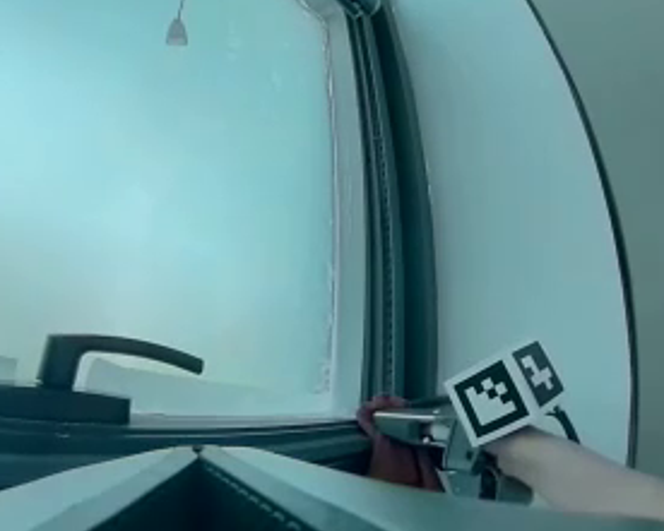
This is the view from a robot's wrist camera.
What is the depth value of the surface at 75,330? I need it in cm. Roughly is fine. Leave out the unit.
23

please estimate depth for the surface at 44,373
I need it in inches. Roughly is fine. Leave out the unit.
7

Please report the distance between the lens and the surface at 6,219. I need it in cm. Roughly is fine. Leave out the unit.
19

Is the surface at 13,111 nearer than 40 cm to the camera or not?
Yes

